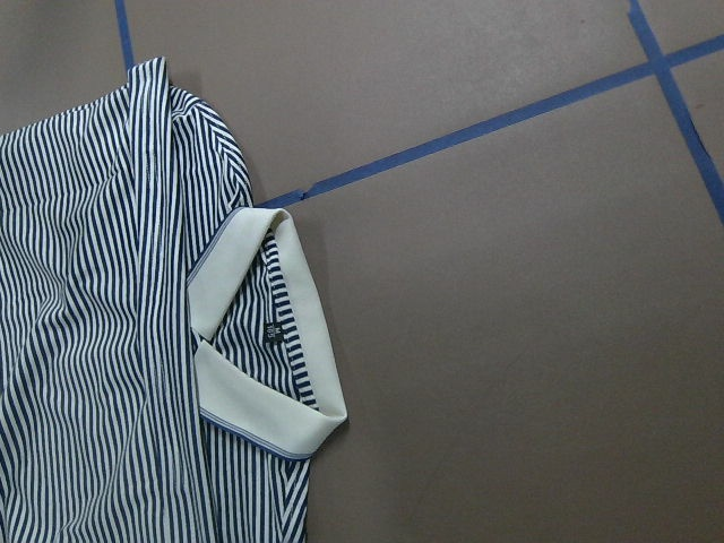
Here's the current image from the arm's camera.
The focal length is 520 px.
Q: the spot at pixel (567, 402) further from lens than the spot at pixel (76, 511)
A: nope
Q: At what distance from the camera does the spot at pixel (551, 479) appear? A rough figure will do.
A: Depth: 13 inches.
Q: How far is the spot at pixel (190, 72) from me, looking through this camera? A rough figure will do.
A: 18 inches or so.
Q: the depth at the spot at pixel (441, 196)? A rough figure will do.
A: I'd say 15 inches.
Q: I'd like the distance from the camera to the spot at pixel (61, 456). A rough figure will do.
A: Depth: 16 inches.
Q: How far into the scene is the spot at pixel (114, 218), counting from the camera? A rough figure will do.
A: It's roughly 18 inches from the lens.
